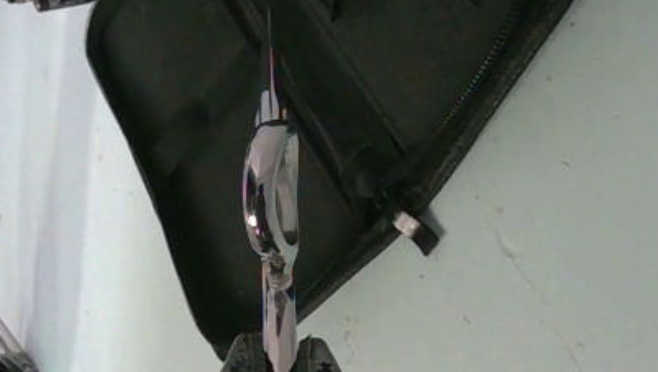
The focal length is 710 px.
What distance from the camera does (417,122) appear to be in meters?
0.246

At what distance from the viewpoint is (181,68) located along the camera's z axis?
34.1cm

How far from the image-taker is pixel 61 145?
0.519 metres

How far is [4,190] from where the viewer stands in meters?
0.625

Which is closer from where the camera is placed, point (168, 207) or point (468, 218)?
point (468, 218)

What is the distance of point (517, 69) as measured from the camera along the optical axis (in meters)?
0.211

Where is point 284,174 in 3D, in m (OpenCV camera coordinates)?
(-0.008, -0.002, 0.123)

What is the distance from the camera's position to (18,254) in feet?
1.949

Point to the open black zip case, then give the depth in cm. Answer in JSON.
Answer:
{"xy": [360, 22], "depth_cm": 26.7}

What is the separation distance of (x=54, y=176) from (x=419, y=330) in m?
0.373

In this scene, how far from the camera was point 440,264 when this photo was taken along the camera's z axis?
24.6 centimetres

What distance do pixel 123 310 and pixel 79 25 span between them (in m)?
0.202

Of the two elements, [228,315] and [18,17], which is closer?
[228,315]

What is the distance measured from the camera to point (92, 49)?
389mm

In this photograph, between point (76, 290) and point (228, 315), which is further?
point (76, 290)

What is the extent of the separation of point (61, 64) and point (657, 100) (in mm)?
435

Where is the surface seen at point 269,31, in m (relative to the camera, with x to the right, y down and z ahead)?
(-0.024, -0.062, 0.294)

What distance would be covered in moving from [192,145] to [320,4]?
0.087 meters
